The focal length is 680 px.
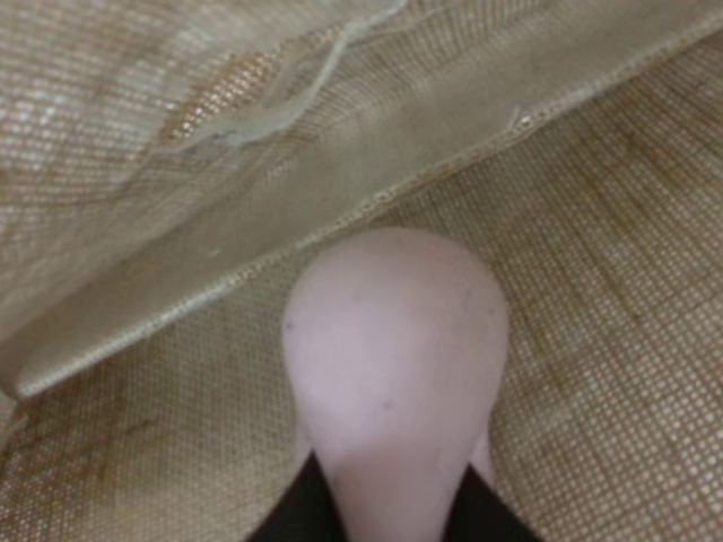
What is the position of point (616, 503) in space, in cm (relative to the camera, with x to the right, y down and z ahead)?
(4.3, 3.8, 11.4)

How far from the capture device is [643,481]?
111mm

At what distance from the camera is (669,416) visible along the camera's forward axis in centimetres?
10.9

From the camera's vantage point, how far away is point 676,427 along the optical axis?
10.6 centimetres

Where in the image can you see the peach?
[395,361]

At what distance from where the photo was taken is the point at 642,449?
0.366 ft

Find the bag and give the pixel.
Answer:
(609, 340)

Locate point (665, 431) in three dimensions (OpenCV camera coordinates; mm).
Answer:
(48, 24, 107)

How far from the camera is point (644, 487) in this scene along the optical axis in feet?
0.362

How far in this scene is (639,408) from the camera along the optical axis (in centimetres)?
11.4

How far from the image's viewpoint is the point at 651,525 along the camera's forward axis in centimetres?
10.8

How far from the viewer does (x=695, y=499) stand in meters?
0.099
